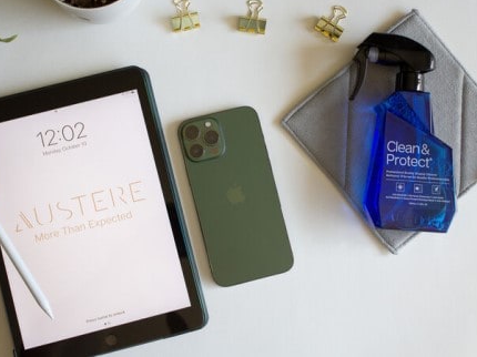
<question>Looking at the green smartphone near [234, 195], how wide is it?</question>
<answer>about 75 millimetres</answer>
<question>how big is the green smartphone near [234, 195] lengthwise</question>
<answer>about 159 millimetres</answer>
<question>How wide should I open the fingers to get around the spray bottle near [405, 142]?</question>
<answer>about 69 millimetres</answer>
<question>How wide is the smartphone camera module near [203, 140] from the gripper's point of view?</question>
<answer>about 44 millimetres</answer>
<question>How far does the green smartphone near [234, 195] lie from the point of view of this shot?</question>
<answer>about 779 millimetres</answer>
